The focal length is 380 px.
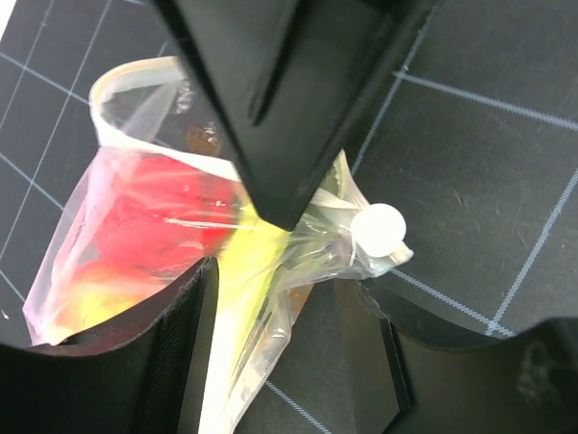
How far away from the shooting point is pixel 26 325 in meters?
0.365

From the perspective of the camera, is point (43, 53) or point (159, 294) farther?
point (43, 53)

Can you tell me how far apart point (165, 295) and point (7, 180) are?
426mm

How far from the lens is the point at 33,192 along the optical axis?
1.286 feet

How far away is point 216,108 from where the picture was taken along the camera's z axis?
9.7cm

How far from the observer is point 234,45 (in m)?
0.087

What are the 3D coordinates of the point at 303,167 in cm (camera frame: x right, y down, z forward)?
(0.4, -1.3, 10.4)

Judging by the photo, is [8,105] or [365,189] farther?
[8,105]

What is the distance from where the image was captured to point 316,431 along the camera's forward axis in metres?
0.222

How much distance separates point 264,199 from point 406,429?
0.227 ft

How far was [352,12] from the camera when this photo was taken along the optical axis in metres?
0.077

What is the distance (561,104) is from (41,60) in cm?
49.2

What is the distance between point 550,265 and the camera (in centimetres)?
18.5

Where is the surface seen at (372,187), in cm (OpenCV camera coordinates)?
(5.1, -1.8, 23.0)

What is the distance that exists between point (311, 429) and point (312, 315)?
6.8 centimetres

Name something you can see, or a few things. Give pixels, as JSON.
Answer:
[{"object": "bag", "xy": [139, 232]}]

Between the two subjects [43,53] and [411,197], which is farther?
[43,53]

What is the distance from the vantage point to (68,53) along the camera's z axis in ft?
1.313
